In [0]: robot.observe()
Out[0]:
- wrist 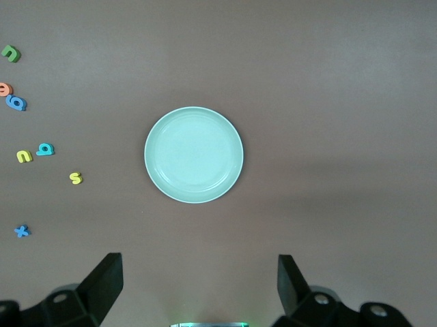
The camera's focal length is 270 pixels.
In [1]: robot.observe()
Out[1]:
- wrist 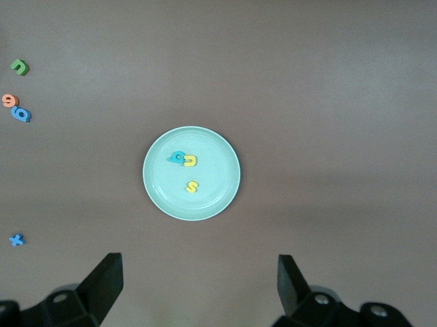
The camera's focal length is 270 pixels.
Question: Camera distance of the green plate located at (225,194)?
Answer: About 0.560 m

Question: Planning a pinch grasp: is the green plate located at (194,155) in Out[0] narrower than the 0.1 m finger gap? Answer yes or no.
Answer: No

